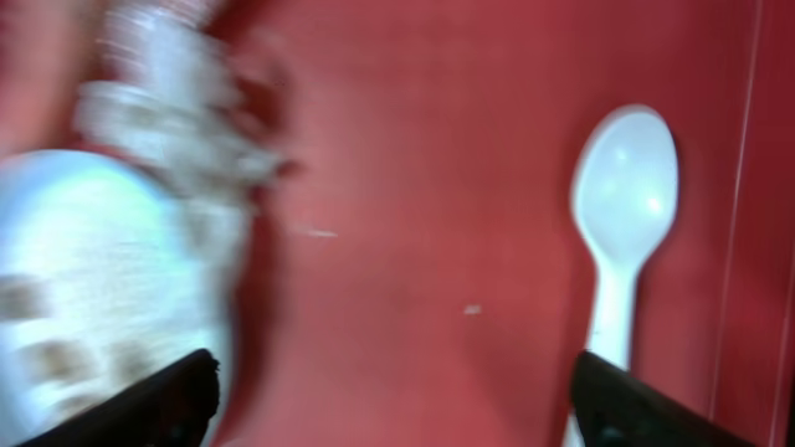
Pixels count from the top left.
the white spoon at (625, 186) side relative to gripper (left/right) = right
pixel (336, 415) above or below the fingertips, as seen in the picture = below
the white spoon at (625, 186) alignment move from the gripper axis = right 8.0 cm, up 2.5 cm
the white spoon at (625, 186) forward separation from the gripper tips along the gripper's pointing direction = 6.0 cm
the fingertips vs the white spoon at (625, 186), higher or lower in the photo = lower
